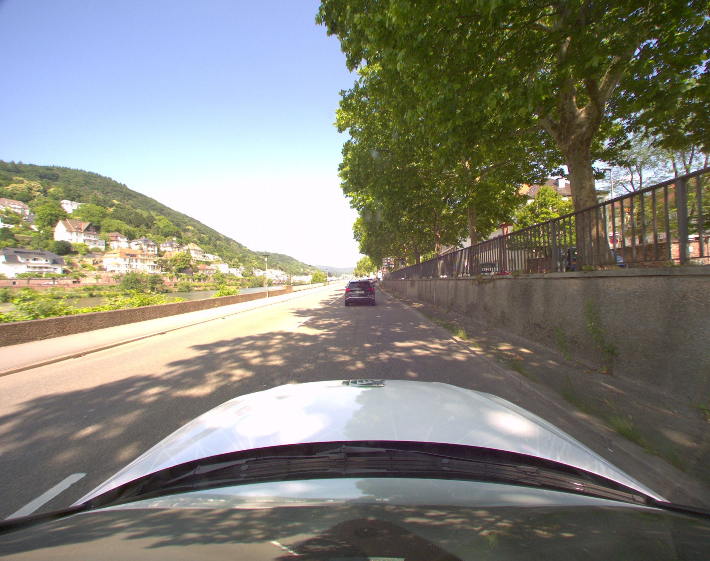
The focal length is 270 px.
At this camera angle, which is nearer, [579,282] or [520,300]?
[579,282]

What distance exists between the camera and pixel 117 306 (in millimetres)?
11572

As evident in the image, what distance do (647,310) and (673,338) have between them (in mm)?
390

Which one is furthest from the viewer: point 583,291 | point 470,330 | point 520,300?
point 470,330

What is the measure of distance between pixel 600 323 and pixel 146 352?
895cm

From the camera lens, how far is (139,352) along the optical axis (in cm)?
637

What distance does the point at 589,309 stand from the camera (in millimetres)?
3983

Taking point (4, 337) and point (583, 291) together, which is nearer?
point (583, 291)

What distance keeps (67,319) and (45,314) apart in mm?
1448

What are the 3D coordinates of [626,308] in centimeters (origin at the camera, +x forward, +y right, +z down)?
(347, 349, 38)

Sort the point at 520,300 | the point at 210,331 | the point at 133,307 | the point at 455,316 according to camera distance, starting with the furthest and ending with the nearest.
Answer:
the point at 133,307 → the point at 455,316 → the point at 210,331 → the point at 520,300

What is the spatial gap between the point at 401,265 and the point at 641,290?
4997 cm

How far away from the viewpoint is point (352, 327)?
8.41m

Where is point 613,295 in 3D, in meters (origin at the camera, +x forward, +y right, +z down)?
(3.64, 3.47, 0.23)

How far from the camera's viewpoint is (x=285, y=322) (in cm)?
995

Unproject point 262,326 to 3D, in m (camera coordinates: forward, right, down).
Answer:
(9.46, -3.46, 1.65)

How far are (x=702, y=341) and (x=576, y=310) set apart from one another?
1582 millimetres

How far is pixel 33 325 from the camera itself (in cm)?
784

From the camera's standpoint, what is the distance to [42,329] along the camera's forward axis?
8031 mm

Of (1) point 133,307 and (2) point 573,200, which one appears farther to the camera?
(1) point 133,307

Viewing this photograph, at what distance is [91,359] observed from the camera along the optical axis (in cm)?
593

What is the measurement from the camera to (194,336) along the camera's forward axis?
8.12 meters

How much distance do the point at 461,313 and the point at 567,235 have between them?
17.1 ft
